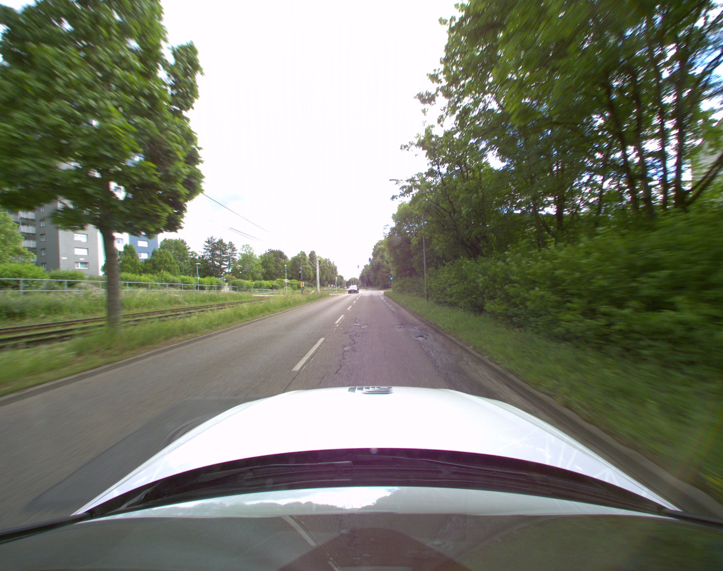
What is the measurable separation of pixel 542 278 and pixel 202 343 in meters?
8.87

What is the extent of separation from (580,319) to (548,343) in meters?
0.72

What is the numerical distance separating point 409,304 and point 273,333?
8.81m

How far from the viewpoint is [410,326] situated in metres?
10.2

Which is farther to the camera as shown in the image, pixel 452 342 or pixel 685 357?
pixel 452 342

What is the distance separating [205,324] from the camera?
30.5 ft

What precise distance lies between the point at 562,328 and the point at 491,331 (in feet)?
5.35

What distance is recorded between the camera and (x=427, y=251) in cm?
2057

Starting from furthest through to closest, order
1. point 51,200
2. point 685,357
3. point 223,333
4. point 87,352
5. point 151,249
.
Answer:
1. point 151,249
2. point 223,333
3. point 87,352
4. point 51,200
5. point 685,357

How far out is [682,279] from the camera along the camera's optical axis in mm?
3734

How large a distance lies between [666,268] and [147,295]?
1006 inches

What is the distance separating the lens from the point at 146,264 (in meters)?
52.1

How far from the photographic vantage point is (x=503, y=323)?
7.91 metres

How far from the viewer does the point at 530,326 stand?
6677 millimetres

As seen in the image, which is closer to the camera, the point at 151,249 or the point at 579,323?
the point at 579,323

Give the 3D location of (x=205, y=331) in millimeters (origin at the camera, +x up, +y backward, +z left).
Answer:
(-1505, -8658, 5164)

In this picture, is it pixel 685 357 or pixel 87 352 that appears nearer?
pixel 685 357

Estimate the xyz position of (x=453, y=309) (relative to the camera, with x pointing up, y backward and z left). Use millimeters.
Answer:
(-1076, -11297, -3633)

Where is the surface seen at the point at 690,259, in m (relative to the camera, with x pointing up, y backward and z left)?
(0.34, -3.80, -4.55)

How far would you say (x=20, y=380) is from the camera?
166 inches

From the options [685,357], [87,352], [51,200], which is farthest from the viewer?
[87,352]

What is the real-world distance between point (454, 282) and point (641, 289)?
740cm

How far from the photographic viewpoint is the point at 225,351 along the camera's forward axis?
21.4 feet
